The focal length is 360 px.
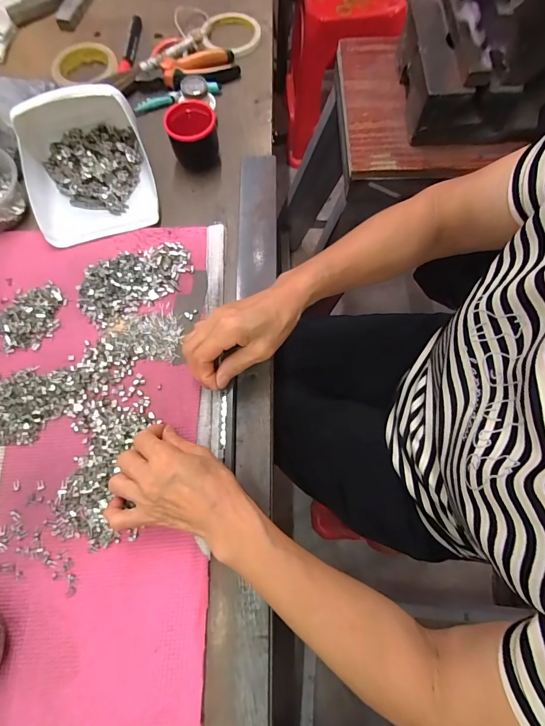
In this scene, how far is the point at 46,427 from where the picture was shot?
0.391 m

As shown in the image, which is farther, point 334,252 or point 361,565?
point 361,565

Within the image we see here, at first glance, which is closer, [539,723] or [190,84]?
[539,723]

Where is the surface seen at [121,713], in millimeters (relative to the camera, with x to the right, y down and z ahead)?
(-130, 302, 312)

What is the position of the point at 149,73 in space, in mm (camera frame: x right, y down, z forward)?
(-184, -434, 543)

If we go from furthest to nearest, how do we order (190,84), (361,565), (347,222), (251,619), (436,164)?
(361,565) → (347,222) → (436,164) → (190,84) → (251,619)

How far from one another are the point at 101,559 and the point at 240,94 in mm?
644

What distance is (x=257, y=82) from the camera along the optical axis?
55.4 cm

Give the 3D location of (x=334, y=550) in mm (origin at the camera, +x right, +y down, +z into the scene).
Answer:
(166, 501, 969)

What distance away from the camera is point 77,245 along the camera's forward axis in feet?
1.515

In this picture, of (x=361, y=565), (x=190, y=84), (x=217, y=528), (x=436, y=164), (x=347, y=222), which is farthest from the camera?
(x=361, y=565)

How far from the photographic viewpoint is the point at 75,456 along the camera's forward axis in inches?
15.00

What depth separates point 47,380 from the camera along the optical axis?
403 mm

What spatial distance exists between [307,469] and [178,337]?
0.313 m

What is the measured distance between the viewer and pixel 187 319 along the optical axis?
0.429 m

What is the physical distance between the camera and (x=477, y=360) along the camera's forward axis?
33.1 cm

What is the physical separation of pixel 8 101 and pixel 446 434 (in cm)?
66.2

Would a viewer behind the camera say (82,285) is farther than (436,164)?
No

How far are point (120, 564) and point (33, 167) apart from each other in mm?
495

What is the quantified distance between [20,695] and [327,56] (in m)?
1.503

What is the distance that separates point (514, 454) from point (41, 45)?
2.927 feet

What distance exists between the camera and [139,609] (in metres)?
0.337

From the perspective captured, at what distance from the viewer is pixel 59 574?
34.8 cm
